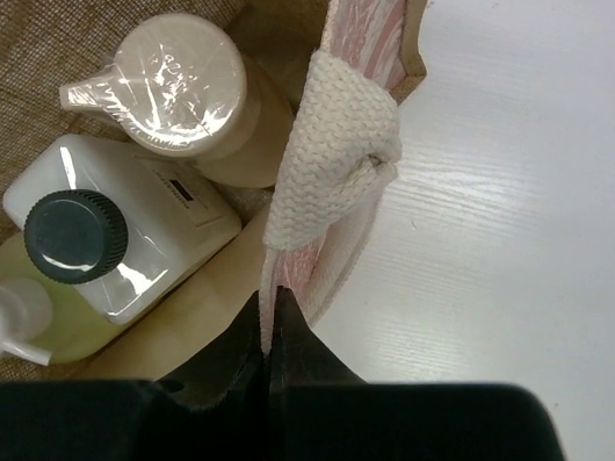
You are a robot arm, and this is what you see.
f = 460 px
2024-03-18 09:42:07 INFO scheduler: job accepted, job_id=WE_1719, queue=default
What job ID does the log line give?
The job ID is WE_1719.
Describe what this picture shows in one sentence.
Several bottles sit in a fabric-lined container with a knitted off-white piece on its edge, beside a plain white surface, with a black gripper at the bottom of the view.
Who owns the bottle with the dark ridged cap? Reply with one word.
Unknown
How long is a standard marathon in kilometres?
About 42.2 kilometres
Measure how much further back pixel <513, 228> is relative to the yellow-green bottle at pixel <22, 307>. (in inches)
It's 5.8 inches deeper.
